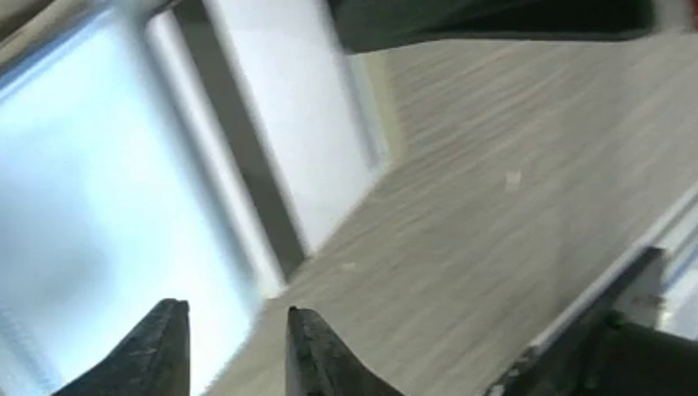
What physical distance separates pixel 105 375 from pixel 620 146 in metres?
0.377

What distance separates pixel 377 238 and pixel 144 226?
0.108 m

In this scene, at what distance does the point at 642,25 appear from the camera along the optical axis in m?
0.173

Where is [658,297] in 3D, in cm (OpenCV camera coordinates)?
(19.2, 6.3, 50.9)

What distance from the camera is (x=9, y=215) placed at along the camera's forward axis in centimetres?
14.4

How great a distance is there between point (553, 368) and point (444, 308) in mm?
114

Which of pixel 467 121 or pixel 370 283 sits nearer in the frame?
pixel 370 283

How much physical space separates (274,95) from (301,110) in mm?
12

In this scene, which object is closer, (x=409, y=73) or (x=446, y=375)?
(x=409, y=73)

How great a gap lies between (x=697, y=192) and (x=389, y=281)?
0.369 metres

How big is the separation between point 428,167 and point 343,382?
0.611ft

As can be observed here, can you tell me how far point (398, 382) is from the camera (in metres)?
0.295

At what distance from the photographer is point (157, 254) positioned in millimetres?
175

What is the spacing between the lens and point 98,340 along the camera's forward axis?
0.165 metres

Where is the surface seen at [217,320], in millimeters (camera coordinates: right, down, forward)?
(-34, 31, 194)

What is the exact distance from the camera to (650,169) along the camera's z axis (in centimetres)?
47.6

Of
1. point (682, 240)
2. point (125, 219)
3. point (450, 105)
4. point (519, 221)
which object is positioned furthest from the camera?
point (682, 240)

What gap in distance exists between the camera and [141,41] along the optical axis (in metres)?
0.165

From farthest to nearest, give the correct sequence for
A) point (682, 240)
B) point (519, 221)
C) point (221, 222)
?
point (682, 240), point (519, 221), point (221, 222)

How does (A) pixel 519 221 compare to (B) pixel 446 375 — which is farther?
(A) pixel 519 221

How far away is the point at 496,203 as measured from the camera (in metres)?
0.328

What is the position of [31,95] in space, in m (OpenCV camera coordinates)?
(-0.062, -0.020, 0.144)

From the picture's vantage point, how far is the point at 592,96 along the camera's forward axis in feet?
1.256
